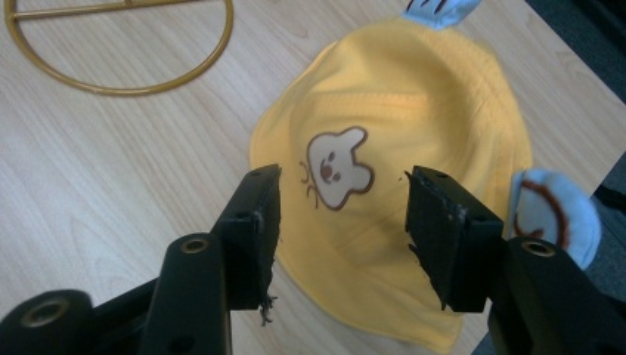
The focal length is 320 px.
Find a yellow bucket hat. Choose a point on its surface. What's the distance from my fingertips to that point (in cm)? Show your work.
Where the fingertips would meet: at (337, 196), depth: about 11.2 cm
Yellow bucket hat: at (412, 147), depth: about 15.5 cm
Ahead = object depth - fingertip depth = 15.5 - 11.2 = 4.3 cm
Right of the fingertips: about 3.9 cm
Down from the fingertips: about -2.1 cm
Distance = sqrt(ahead^2 + right^2 + down^2) = sqrt(4.3^2 + 3.9^2 + (-2.1)^2) = 6.2 cm
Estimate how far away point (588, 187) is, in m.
0.304
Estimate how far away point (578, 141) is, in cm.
31.8
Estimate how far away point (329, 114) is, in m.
0.179
